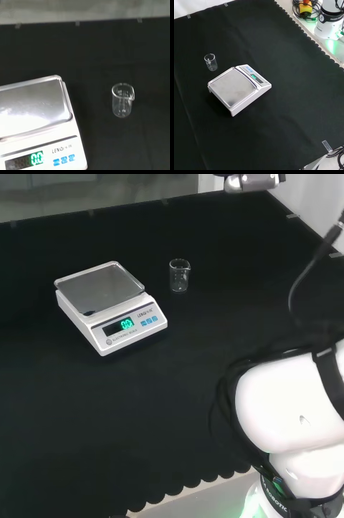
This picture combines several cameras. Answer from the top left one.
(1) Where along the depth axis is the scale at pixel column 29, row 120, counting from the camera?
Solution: Estimated at 47.9 centimeters.
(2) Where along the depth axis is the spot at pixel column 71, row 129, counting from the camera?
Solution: Estimated at 47.2 centimeters.
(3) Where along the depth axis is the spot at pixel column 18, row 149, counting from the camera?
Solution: Estimated at 45.2 centimeters.
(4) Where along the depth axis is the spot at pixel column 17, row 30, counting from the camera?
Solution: Estimated at 91.7 centimeters.
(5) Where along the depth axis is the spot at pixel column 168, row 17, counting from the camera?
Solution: Estimated at 93.6 centimeters.
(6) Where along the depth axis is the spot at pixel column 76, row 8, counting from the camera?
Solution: Estimated at 110.9 centimeters.
